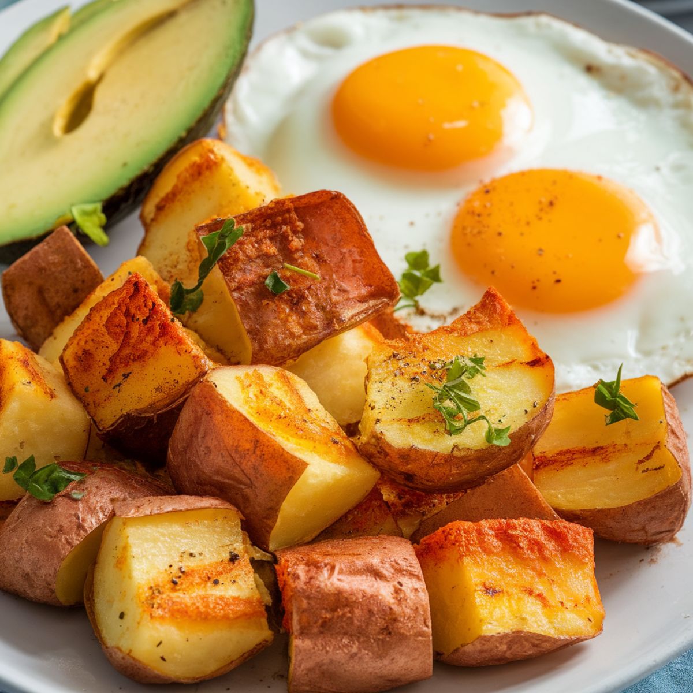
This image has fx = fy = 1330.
Q1. Can you tell how far point column 77, row 573 is from the camera?
A1. Approximately 25.5 cm

Q2. How far is the potato wedge at column 267, row 453 from me, looking through this camera?
A2. Approximately 24.9 cm

Q3. Does point column 304, row 531 appear closer to the camera than point column 235, row 162 in this picture? True or false?
A3. True

Q4. how far the potato wedge at column 267, row 453 from the chopped parsley garnish at column 205, row 267
A4. Approximately 4.8 cm

Q5. What's the distance from my viewpoint to the chopped parsley garnish at column 205, row 267?
A5. Approximately 27.8 cm

